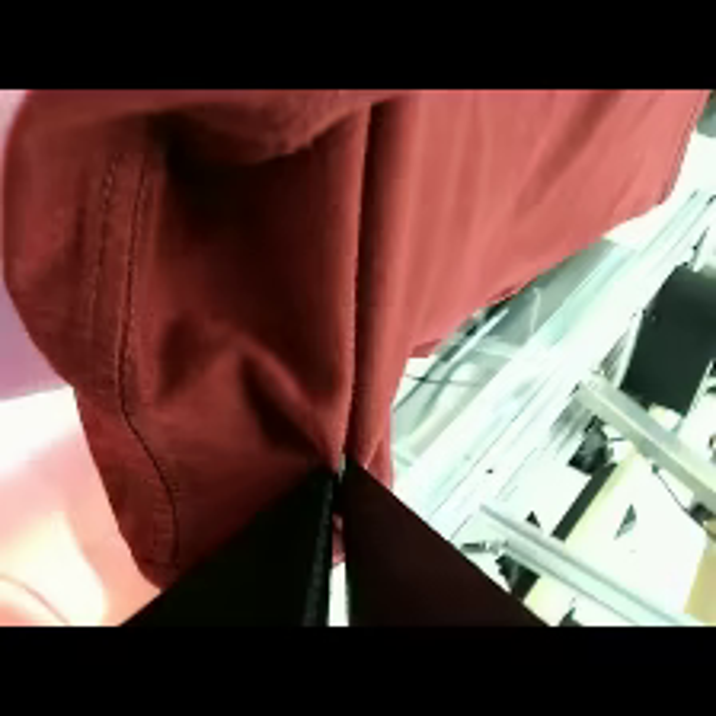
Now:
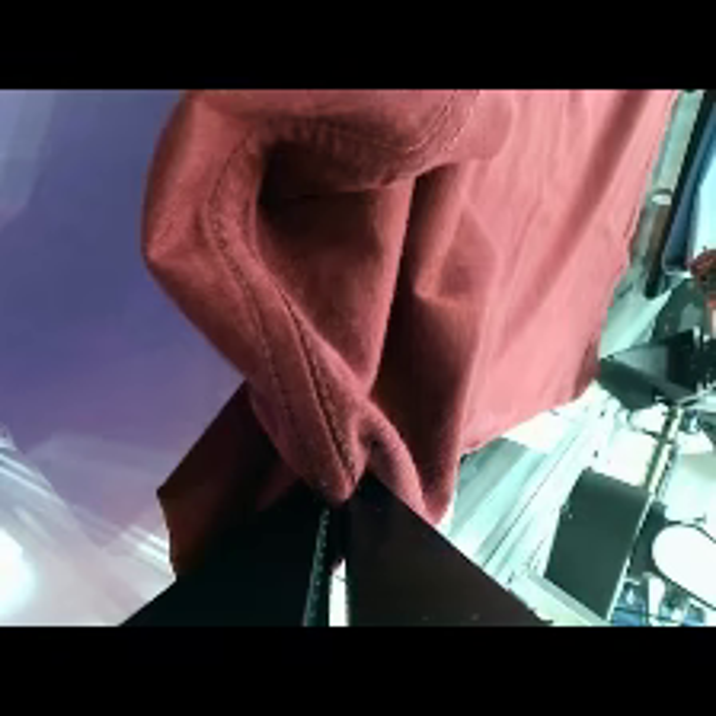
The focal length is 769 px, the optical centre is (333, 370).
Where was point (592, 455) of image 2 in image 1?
[692, 248]
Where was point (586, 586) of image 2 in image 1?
[667, 385]
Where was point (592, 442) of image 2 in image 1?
[695, 232]
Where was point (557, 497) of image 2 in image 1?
[640, 301]
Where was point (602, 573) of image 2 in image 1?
[684, 374]
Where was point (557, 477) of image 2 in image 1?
[641, 282]
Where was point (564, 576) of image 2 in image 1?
[646, 375]
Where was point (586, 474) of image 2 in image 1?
[678, 273]
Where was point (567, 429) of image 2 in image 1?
[654, 232]
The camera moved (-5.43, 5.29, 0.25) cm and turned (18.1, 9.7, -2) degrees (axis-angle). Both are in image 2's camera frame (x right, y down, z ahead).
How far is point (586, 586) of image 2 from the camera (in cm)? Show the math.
Match in image 1: (667, 385)
Lens distortion: small
Without the rotation = (667, 385) rotated by (-18.1, -9.7, 2) degrees = (530, 640)
Shift in x = 530 − 586 = -56 px
Pixels from centre = 530 − 333 = 197 px
Depth = (focal length × move right − pixels from centre × move ahead) ÷ shift = (769 × (-5.43) − 197 × 0.25) ÷ (-56) = (-4175.67 − 49.25) ÷ (-56) = -4224.92 ÷ (-56) = 75.4 cm
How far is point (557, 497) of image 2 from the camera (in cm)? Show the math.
Match in image 1: (640, 301)
Lens distortion: small
Without the rotation = (640, 301) rotated by (-18.1, -9.7, 2) degrees = (500, 553)
Shift in x = 500 − 557 = -57 px
Pixels from centre = 500 − 333 = 167 px
Depth = (focal length × move right − pixels from centre × move ahead) ÷ shift = (769 × (-5.43) − 167 × 0.25) ÷ (-57) = (-4175.67 − 41.75) ÷ (-57) = -4217.42 ÷ (-57) = 74.0 cm
